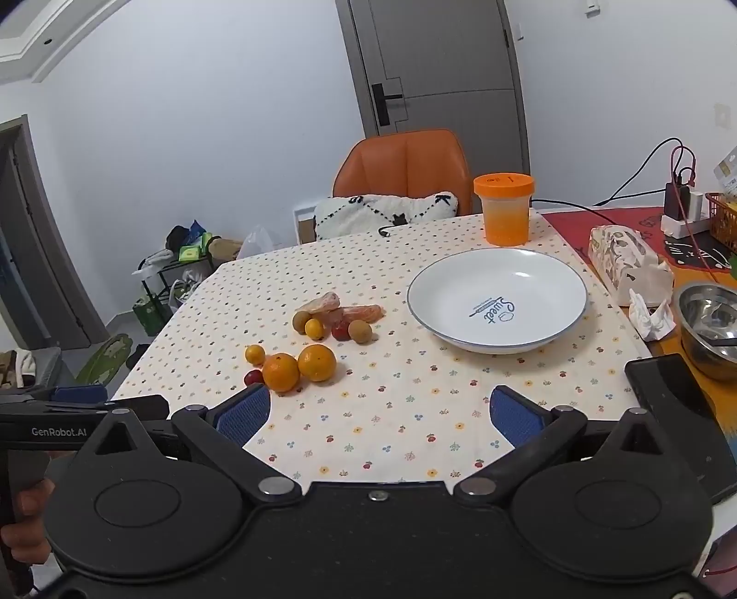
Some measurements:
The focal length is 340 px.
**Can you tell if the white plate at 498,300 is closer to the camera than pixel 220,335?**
yes

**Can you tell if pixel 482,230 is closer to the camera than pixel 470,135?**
yes

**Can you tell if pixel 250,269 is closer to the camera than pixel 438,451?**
no

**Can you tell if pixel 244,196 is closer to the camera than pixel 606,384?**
no

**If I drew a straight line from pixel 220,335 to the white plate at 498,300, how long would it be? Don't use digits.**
thirty-nine centimetres

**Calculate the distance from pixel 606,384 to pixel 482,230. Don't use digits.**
forty centimetres

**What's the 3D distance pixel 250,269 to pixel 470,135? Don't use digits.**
one hundred fifty-one centimetres

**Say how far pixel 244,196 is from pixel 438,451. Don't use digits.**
one hundred ninety-seven centimetres

